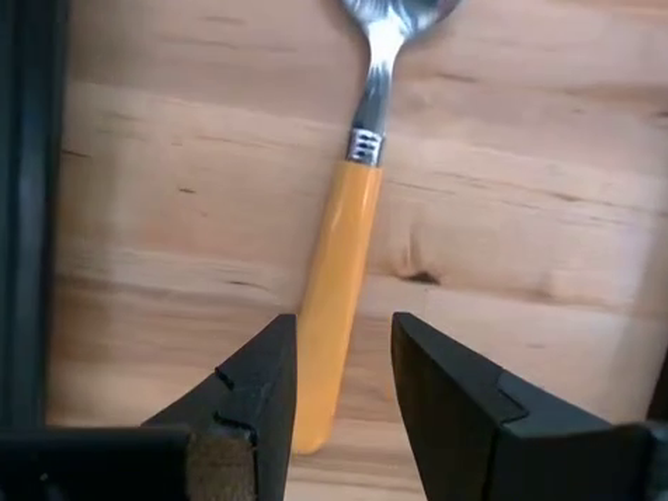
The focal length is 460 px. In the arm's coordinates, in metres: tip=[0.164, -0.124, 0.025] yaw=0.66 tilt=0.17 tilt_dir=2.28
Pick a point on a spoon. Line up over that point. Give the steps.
Spoon: pixel (343, 265)
Going straight down, the gripper lands at: (341, 292)
Error right in the image ~ 0.000 m
Error up in the image ~ 0.009 m
Image right, in the arm's axes = (cos(yaw), sin(yaw)) = (cos(0.66), sin(0.66)) = (0.790, 0.613)
Image up, in the arm's axes = (-sin(yaw), cos(yaw)) = (-0.613, 0.790)
Move = error right * image right + error up * image up = 0.000 * (0.790, 0.613) + 0.009 * (-0.613, 0.790) = (-0.006, 0.007) m
Target = tip + move = (0.164, -0.124) + (-0.006, 0.007) = (0.158, -0.117) m
Length of the move = sqrt((-0.006)**2 + 0.007**2) = 0.009 m
Already lined up (within 0.02 m)? 0.009 < 0.02, so yes
